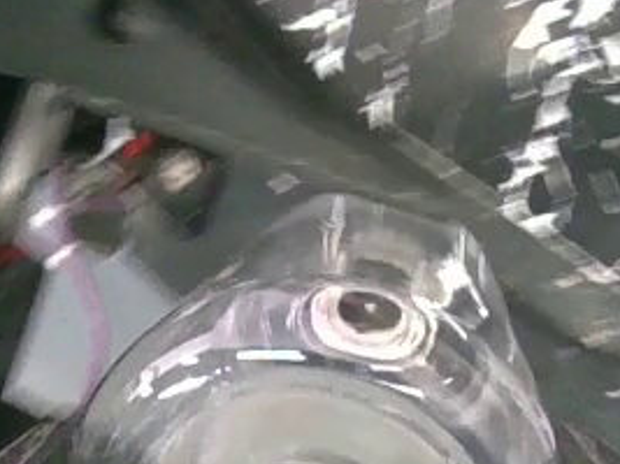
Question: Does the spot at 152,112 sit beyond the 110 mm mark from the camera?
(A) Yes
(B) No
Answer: (A) Yes

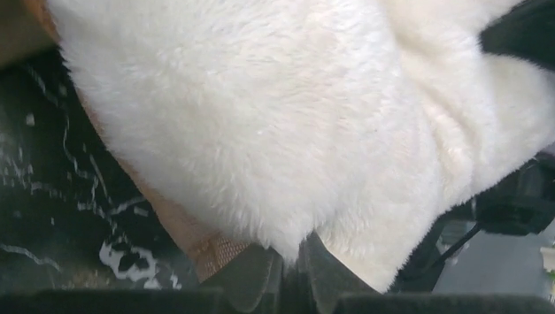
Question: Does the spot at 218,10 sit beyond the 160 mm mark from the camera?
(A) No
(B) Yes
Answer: (A) No

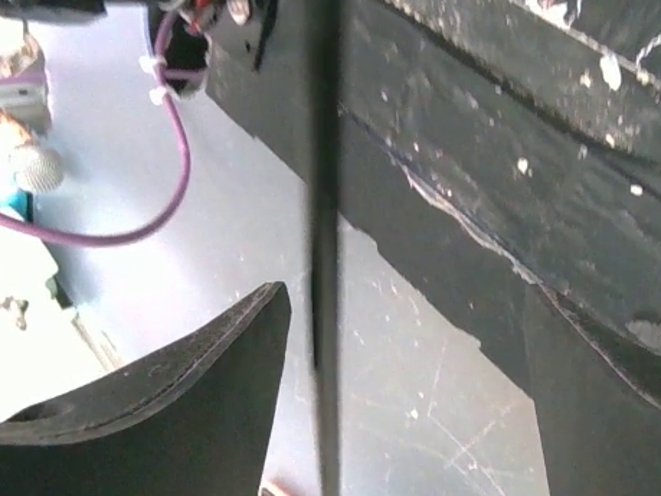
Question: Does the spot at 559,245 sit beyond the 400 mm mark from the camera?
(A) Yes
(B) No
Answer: (B) No

